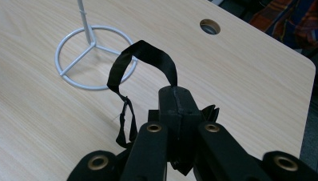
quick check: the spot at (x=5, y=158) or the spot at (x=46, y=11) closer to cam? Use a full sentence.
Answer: Looking at the spot at (x=5, y=158) and the spot at (x=46, y=11), the camera sits closer to the spot at (x=5, y=158).
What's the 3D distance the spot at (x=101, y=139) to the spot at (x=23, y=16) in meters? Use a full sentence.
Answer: As the crow flies, the spot at (x=101, y=139) to the spot at (x=23, y=16) is 0.277m.
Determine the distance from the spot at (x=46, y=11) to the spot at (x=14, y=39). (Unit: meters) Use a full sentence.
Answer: The spot at (x=14, y=39) lies at a distance from the spot at (x=46, y=11) of about 0.082m.
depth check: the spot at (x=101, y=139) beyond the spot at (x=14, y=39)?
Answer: no
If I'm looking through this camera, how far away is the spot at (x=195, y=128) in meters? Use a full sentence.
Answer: The range from the camera to the spot at (x=195, y=128) is 0.081m.
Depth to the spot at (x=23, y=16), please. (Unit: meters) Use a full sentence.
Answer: The camera is separated from the spot at (x=23, y=16) by 0.316m.
